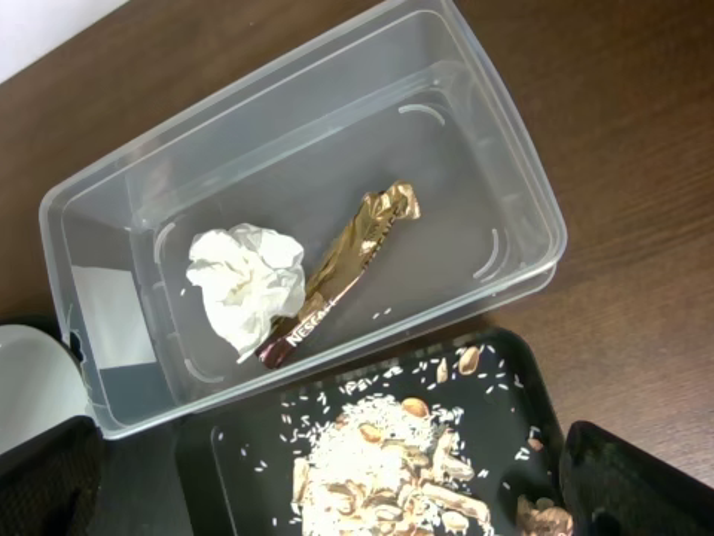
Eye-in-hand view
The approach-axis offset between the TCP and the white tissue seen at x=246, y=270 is 250 mm.
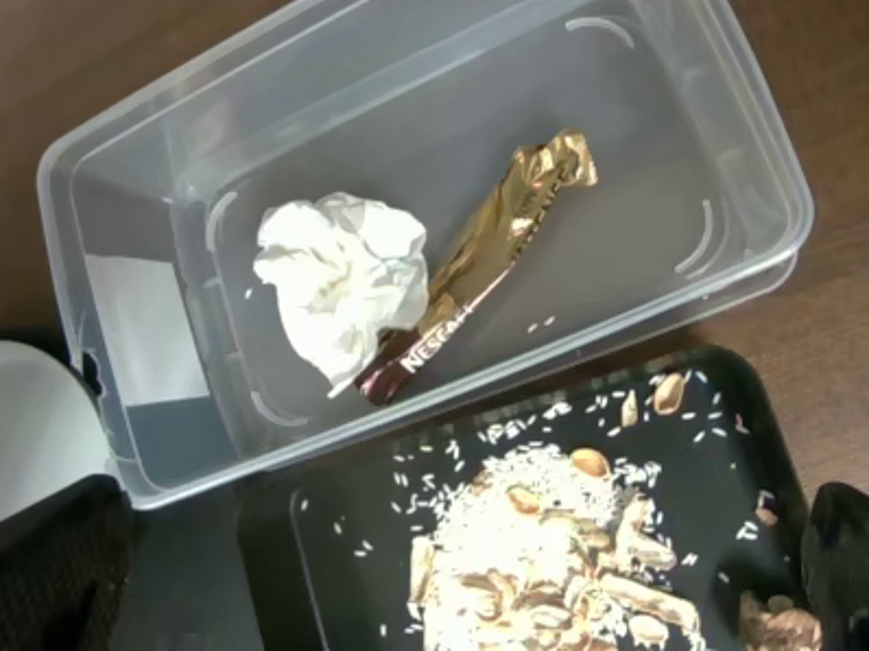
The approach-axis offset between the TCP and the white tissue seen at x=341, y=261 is 250 mm.
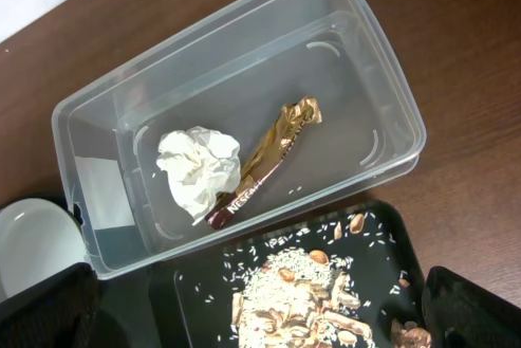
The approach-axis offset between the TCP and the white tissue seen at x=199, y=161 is 249 mm.
